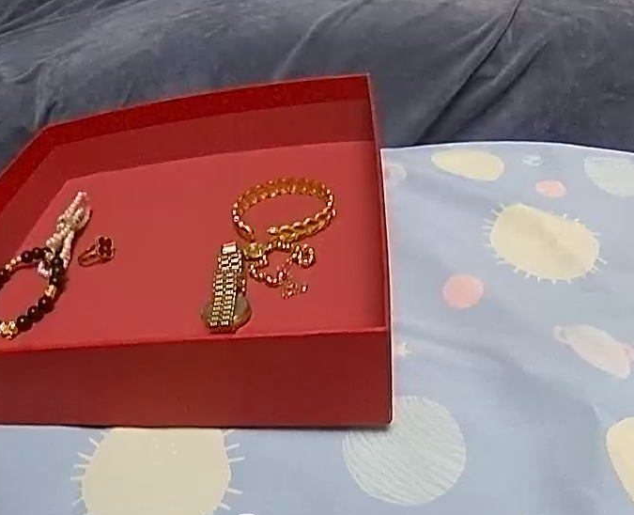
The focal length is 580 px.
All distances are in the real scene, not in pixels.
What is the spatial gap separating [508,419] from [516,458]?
18 mm

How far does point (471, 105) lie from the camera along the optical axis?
76.4 centimetres

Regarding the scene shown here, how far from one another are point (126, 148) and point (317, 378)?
279mm

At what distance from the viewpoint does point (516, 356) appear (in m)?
0.232

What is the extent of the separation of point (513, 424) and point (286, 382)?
0.294 feet

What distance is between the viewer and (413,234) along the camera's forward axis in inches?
12.08

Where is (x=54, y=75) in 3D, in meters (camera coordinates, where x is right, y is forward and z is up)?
(-0.386, 0.798, 0.298)

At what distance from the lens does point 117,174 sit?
1.339ft

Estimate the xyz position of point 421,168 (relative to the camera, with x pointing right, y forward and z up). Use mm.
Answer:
(67, 365, 58)

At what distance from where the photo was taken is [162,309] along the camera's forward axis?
279 mm

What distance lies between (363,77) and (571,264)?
175 millimetres

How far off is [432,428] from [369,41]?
648 millimetres

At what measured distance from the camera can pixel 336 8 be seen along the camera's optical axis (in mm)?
762

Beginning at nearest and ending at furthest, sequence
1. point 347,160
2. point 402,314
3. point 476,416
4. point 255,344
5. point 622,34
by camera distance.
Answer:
point 255,344
point 476,416
point 402,314
point 347,160
point 622,34

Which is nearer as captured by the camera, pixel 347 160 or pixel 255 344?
pixel 255 344

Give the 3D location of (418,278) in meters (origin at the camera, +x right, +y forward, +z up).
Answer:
(0.049, 0.278, -0.009)

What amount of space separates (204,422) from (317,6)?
702 millimetres

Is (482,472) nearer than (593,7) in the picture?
Yes

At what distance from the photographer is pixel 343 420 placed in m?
0.207

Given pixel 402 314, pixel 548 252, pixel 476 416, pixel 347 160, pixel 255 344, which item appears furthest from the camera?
pixel 347 160

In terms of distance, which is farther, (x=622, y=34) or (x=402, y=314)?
(x=622, y=34)

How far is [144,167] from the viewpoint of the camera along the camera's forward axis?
16.04 inches

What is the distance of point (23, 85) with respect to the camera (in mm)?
803
